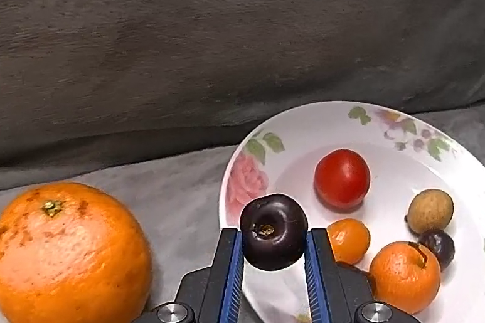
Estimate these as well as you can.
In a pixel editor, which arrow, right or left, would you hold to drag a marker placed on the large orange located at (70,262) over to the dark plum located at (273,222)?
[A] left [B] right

[B]

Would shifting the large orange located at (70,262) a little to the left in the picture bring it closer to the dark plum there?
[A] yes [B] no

[B]

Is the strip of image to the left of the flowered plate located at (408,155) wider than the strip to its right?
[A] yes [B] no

[A]

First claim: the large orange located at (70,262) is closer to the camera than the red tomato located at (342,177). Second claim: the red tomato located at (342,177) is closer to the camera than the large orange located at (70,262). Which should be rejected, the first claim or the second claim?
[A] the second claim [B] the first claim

[A]

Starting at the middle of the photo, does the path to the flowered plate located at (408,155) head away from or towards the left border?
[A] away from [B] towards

[A]

